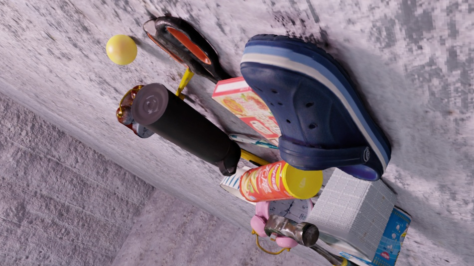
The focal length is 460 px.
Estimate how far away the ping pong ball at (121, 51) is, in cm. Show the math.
Edges: (105, 49), (137, 49)
Physical size parallel to the image plane ≈ 4.3 cm
Size in pixels = 137 − 105 = 32 px
Depth = focal length × physical size ÷ size in pixels = 460 × 4.3 ÷ 32 = 61.8 cm
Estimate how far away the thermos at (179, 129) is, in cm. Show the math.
Edges: (135, 96), (240, 159)
Physical size parallel to the image plane ≈ 20.6 cm
Size in pixels = √((240 − 135)² + (159 − 96)²) = 122 px
Depth = focal length × physical size ÷ size in pixels = 460 × 20.6 ÷ 122 = 77.7 cm
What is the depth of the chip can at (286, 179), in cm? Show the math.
Edges: (239, 183), (323, 178)
Physical size parallel to the image plane ≈ 14.9 cm
Size in pixels = √((323 − 239)² + (183 − 178)²) = 84 px
Depth = focal length × physical size ÷ size in pixels = 460 × 14.9 ÷ 84 = 81.6 cm
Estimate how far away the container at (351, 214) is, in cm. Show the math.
Edges: (379, 180), (349, 254)
Physical size parallel to the image plane ≈ 12.0 cm
Size in pixels = √((379 − 349)² + (254 − 180)²) = 80 px
Depth = focal length × physical size ÷ size in pixels = 460 × 12.0 ÷ 80 = 69.0 cm
